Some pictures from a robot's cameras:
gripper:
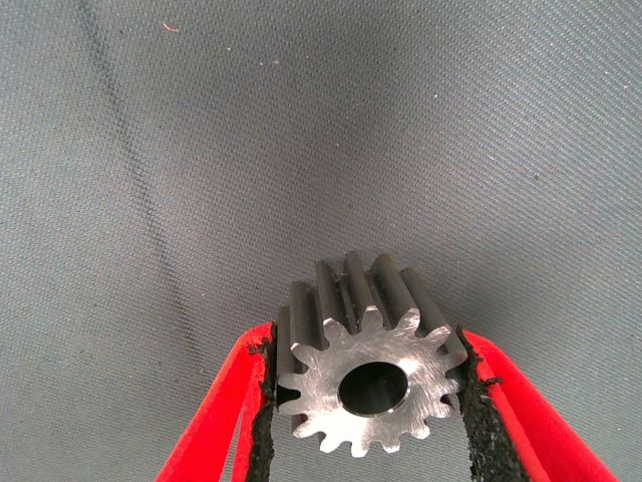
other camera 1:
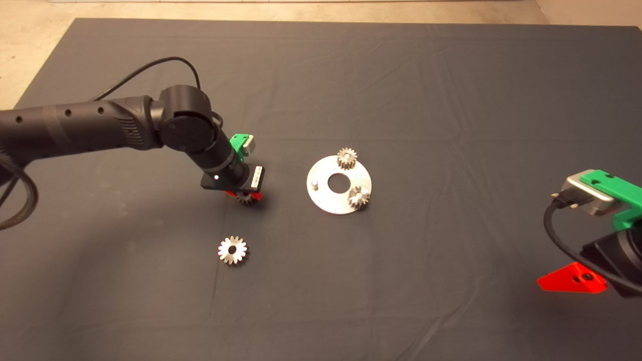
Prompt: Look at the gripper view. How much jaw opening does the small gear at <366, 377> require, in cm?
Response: 3.9

